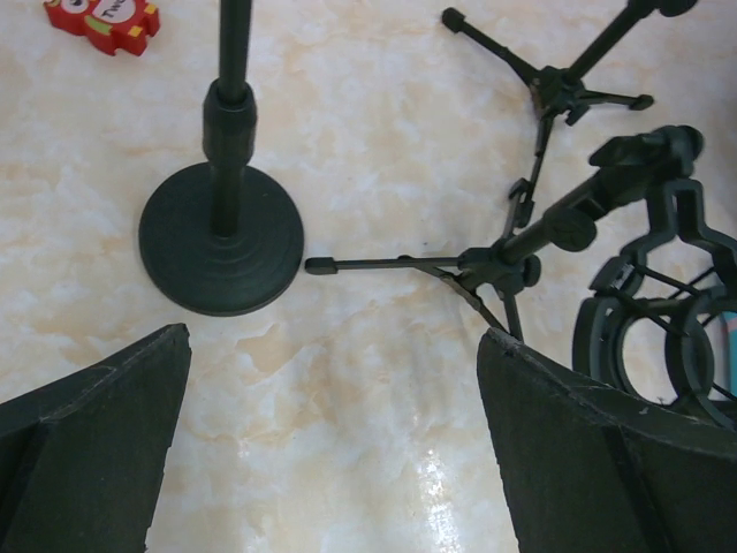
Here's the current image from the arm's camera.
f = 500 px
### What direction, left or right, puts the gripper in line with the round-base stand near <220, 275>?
Left.

